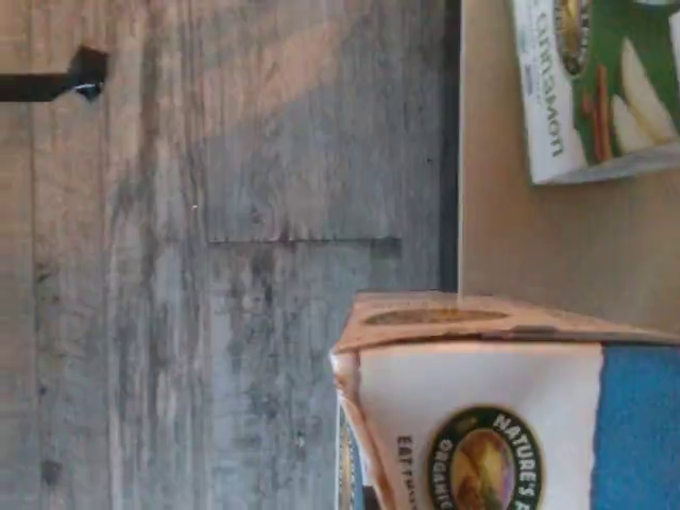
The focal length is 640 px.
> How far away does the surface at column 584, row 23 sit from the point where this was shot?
260 millimetres
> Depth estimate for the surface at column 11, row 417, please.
434 millimetres
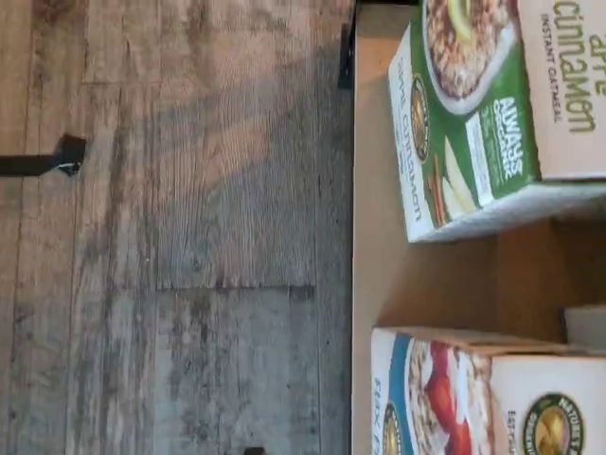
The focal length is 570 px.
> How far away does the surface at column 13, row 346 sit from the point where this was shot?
468 millimetres
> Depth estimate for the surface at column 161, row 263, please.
476 millimetres
